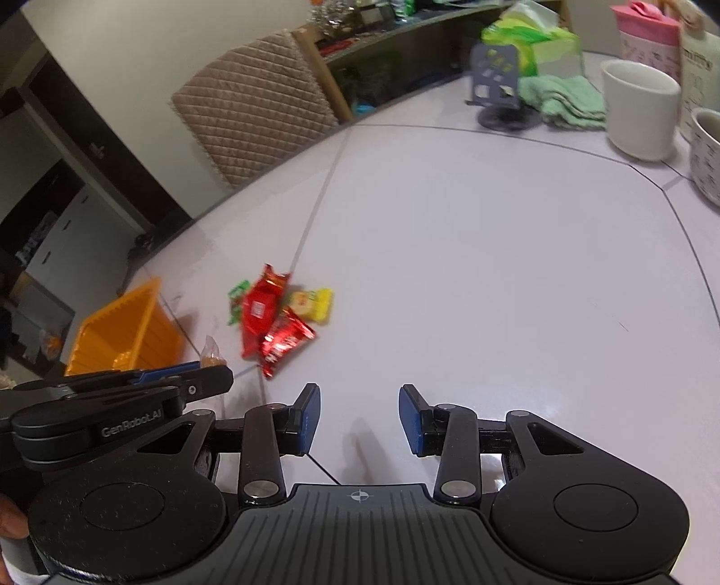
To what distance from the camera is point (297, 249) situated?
338mm

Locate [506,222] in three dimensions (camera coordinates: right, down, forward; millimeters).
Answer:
(120, -72, 250)

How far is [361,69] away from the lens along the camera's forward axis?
3.362 feet

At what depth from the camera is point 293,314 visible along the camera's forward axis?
266 millimetres

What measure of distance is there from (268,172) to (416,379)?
42.4 centimetres

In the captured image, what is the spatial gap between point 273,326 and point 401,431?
5.20 inches

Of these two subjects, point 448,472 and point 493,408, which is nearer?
point 448,472

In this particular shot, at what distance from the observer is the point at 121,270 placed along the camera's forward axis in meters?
2.253

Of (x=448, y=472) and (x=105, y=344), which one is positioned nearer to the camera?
(x=448, y=472)

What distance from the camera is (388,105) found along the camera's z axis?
18.36 inches

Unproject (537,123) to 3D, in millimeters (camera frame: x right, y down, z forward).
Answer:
(203, -216, 304)

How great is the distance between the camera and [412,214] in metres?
0.299

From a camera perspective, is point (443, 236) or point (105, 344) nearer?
point (443, 236)

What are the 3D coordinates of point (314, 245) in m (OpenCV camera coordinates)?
(-0.046, -0.066, 0.331)

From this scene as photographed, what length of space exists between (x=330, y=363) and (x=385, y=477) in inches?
3.74

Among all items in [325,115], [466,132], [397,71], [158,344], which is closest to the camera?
[158,344]

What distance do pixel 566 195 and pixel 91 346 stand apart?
0.587 m

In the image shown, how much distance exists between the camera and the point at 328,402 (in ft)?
0.753

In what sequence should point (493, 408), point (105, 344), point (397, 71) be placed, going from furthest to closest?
point (397, 71), point (105, 344), point (493, 408)

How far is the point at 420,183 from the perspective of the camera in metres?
0.320

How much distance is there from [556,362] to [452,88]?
1.485ft

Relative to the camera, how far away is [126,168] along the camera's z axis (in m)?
2.240

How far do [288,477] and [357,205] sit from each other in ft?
0.863
